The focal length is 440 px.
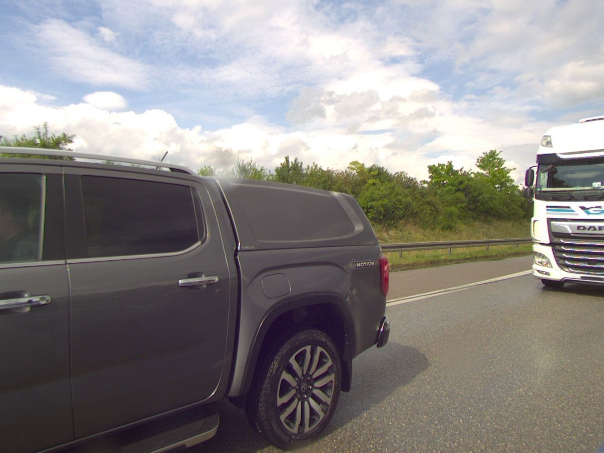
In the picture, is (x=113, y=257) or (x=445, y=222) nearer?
(x=113, y=257)

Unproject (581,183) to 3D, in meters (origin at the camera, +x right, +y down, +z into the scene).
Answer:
(6.62, -1.00, 10.85)

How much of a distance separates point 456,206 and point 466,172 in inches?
328

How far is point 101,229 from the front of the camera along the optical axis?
2155 millimetres

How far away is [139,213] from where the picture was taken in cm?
222

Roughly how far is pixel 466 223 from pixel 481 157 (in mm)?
14495

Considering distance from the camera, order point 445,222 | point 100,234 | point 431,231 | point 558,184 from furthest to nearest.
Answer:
point 445,222
point 431,231
point 558,184
point 100,234

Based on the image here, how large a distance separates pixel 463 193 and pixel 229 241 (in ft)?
125

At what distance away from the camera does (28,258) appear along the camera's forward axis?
1.87 metres

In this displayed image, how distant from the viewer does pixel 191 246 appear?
2642 mm

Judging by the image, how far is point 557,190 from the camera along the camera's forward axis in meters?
10.4

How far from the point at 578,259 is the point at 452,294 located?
3.06 m

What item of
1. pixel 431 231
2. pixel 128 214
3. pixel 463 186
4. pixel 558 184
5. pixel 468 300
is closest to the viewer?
pixel 128 214

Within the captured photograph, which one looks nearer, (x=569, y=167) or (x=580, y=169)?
(x=569, y=167)

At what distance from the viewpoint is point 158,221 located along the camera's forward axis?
238 centimetres

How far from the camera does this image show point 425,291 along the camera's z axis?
9.95 meters

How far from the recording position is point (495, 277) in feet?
41.4

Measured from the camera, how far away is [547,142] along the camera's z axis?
1058 centimetres

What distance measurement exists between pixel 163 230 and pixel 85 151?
57cm

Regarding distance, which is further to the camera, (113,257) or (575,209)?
(575,209)

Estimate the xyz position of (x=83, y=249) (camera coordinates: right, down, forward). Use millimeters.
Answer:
(-1052, 108, 2026)

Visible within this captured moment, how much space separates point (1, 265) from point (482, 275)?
43.1 ft

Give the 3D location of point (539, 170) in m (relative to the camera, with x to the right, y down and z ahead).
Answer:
(5.57, -1.28, 10.67)
